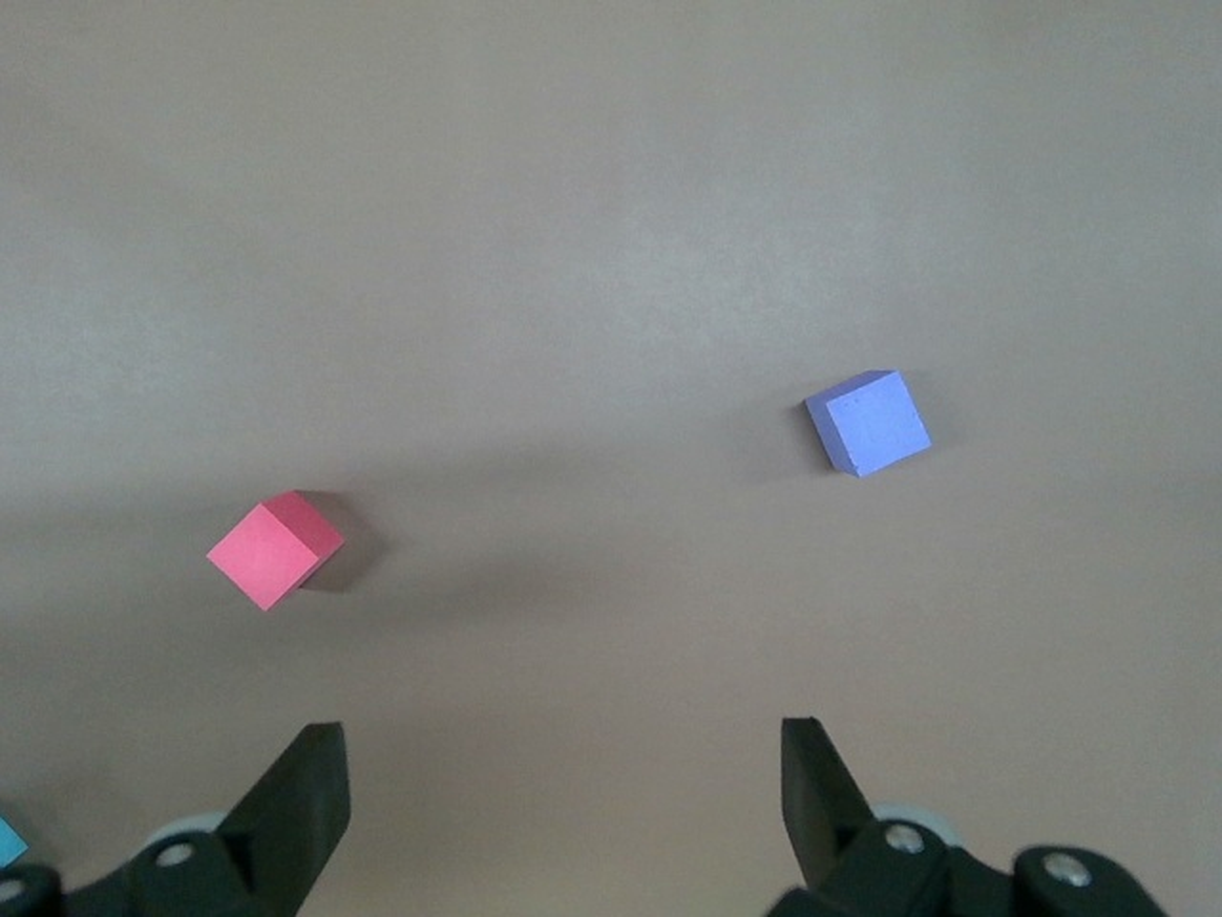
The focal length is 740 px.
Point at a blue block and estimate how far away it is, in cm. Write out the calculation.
Position in the image: (867, 421)
Edges: (823, 443), (913, 402)
Span in pixels = √((913 - 823)² + (443 - 402)²) = 99 px
True span ≈ 7.2 cm
Distance from the camera = focal length × true span / span in pixels = 740 × 7.2 / 99 = 53.8 cm
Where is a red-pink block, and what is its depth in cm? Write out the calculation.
Position in the image: (281, 543)
Edges: (238, 585), (314, 509)
Span in pixels = √((314 - 238)² + (585 - 509)²) = 107 px
True span ≈ 7.6 cm
Distance from the camera = focal length × true span / span in pixels = 740 × 7.6 / 107 = 52.6 cm
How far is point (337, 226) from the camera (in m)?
0.563
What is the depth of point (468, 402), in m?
0.584
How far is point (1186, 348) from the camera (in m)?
0.583
